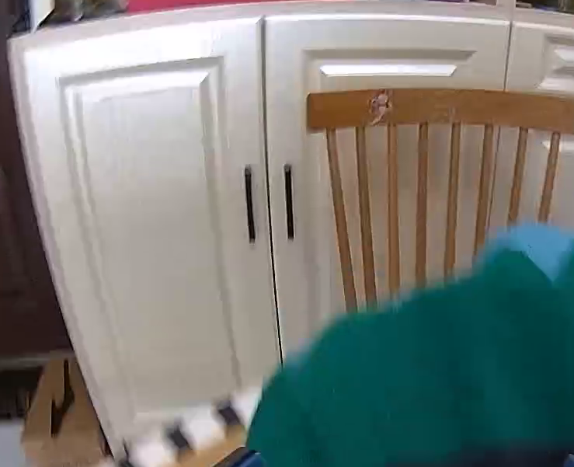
What's the as-the-crow-flies distance from the wooden chair located at (x=445, y=110) to the striped sweater located at (x=486, y=368)?
a) 741 mm
b) 1579 mm
c) 347 mm
d) 3365 mm
Answer: a
Depth ordering question: the striped sweater located at (x=486, y=368) in front of the spot at pixel (x=189, y=322) relative to the camera?
a) No
b) Yes
Answer: b
Quick one: depth of the spot at pixel (x=563, y=364)?
a) 1193 mm
b) 248 mm
c) 544 mm
Answer: b
Range to the wooden chair located at (x=445, y=110)?
a) 917 mm
b) 361 mm
c) 226 mm
d) 575 mm
Answer: a
Give an estimate of the distance between the spot at pixel (x=189, y=322) and the spot at pixel (x=326, y=163).
a) 898 mm
b) 410 mm
Answer: b
In this picture, how far from the camera is the spot at pixel (x=161, y=371)?
a) 635 mm
b) 1187 mm
Answer: b
